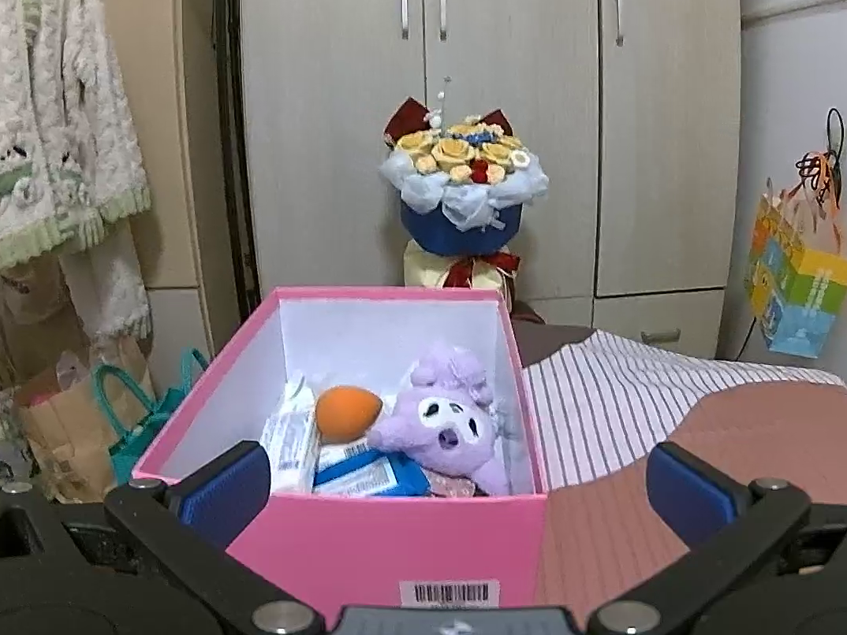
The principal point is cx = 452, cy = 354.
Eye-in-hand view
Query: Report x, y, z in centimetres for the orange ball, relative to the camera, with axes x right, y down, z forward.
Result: [-7.5, 7.5, 41.8]
